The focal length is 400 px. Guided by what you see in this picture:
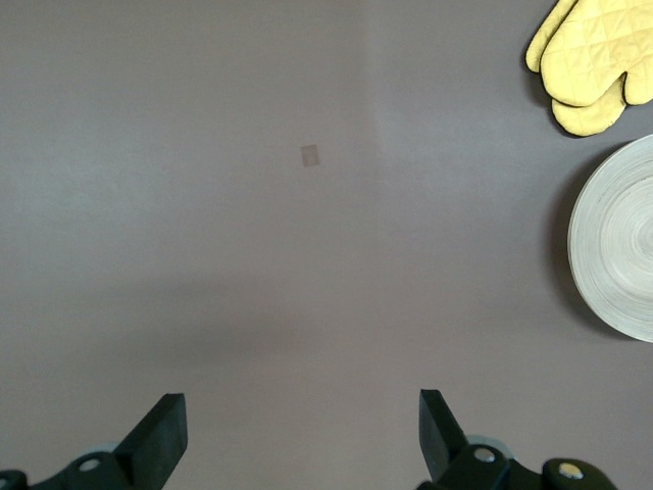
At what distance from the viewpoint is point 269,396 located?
61.4 cm

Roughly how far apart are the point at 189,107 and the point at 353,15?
0.269m

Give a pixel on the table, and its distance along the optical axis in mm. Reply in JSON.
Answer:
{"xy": [303, 413], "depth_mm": 617}

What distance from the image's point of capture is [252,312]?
0.601m

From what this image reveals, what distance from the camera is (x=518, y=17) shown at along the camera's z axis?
21.82 inches

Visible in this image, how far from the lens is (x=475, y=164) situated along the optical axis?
576 mm

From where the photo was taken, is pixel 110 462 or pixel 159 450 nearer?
pixel 110 462

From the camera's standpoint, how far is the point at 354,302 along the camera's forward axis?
1.962ft

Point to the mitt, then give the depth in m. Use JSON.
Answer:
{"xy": [592, 61], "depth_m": 0.530}

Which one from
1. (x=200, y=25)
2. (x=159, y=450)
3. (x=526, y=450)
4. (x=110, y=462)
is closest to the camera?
(x=110, y=462)

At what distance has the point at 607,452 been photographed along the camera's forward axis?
0.619 metres

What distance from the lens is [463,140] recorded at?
573mm

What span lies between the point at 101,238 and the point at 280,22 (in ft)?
1.348

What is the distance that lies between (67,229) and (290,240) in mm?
336

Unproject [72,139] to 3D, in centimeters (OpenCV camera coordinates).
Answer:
(-37.8, -16.2, 57.7)

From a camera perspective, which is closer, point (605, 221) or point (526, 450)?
point (605, 221)

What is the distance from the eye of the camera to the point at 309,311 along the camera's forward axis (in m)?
0.600

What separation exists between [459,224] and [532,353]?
23.2cm

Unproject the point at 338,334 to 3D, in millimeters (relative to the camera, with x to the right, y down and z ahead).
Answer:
(13, 129, 603)
